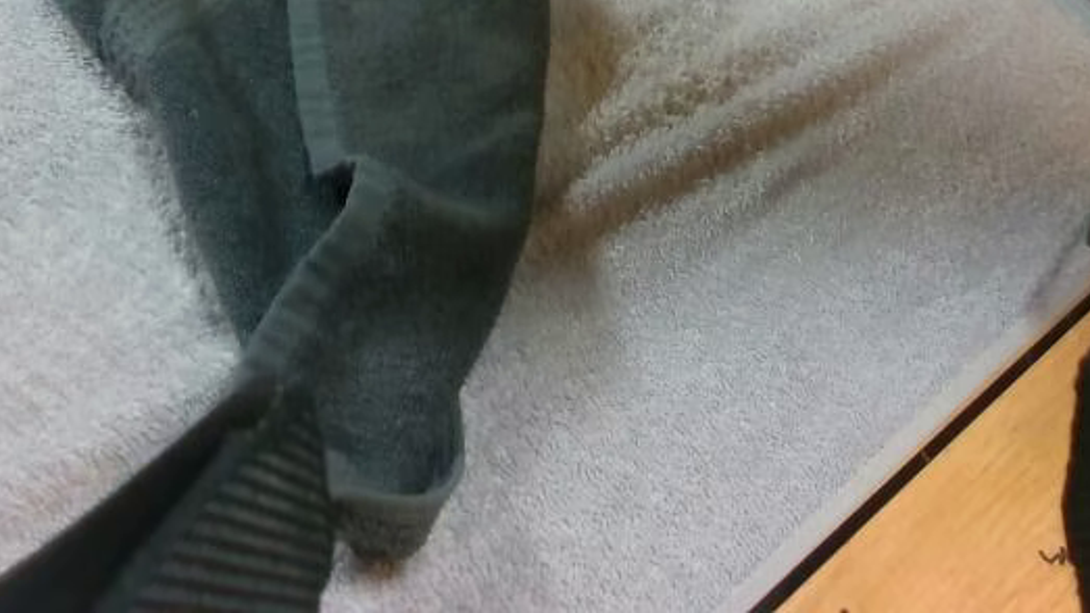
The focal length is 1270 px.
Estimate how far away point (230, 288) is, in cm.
40.1
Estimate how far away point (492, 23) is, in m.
0.490
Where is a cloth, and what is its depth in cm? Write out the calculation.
Location: (332, 51)
Endpoints: (195, 232), (545, 52)
Size in pixels = sqrt((545 - 195)^2 + (232 - 52)^2) = 394 px
Physical size: about 14.8 cm
Depth = focal length * physical size / size in pixels = 1270 * 14.8 / 394 = 47.7 cm
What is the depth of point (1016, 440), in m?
0.453
